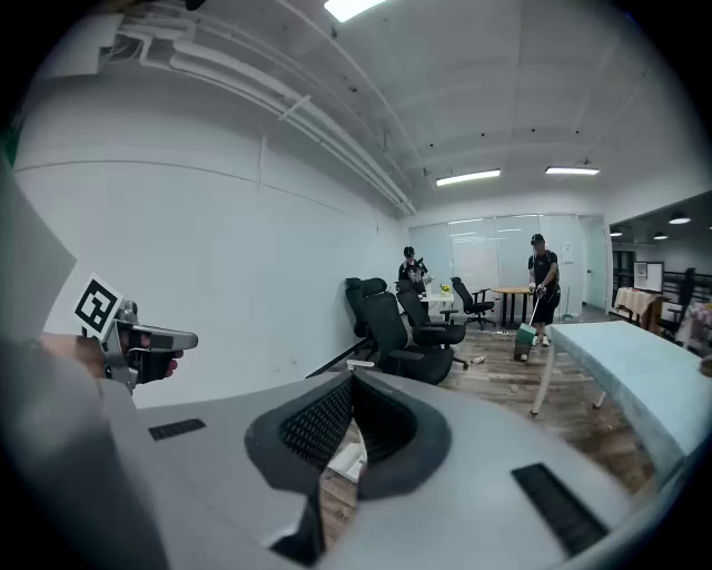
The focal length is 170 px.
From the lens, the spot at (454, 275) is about three hundred sixty-eight centimetres away.
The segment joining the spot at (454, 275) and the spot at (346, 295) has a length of two hundred ninety-three centimetres.
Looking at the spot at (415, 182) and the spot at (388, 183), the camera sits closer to the spot at (388, 183).
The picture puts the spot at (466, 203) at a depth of three hundred twenty-nine centimetres.
